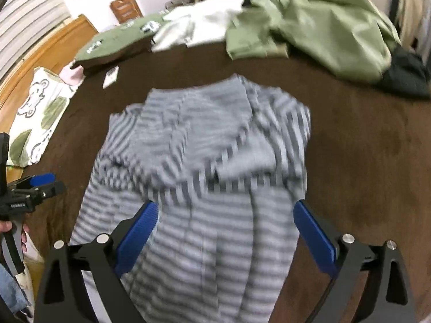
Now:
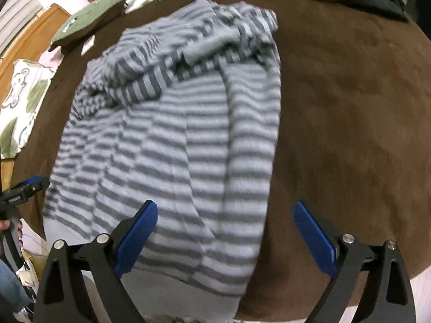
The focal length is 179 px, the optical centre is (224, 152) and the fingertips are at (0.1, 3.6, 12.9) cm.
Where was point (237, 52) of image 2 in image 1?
[269, 176]
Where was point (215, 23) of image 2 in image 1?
[251, 130]
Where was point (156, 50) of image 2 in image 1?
[188, 154]
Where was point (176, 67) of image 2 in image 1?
[208, 181]
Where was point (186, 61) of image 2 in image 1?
[219, 179]
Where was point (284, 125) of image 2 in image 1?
[296, 261]
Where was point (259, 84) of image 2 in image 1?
[283, 217]
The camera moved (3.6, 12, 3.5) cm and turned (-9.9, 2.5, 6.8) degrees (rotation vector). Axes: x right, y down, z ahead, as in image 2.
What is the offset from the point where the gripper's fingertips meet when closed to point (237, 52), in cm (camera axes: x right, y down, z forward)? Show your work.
Match in image 1: (269, 176)
Lens distortion: too large to triangulate
Estimated depth: about 21.5 cm
Right of the camera: about 1.8 cm
Down from the camera: about -13.5 cm
Offset = (right, down, depth) - fingertips = (1.8, -13.5, 21.5) - (0.1, 3.6, 12.9) = (1.7, -17.1, 8.6) cm
If I closed now, would that point be between the fingertips? no
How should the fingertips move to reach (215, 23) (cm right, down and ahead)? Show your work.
Match in image 1: (251, 130)
Lens distortion: too large to triangulate
Estimated depth: about 22.8 cm
Right of the camera: about -1.4 cm
Down from the camera: about -20.4 cm
Offset = (right, down, depth) - fingertips = (-1.4, -20.4, 22.8) - (0.1, 3.6, 12.9) = (-1.5, -24.0, 9.9) cm
If I closed now, would that point be between the fingertips? no
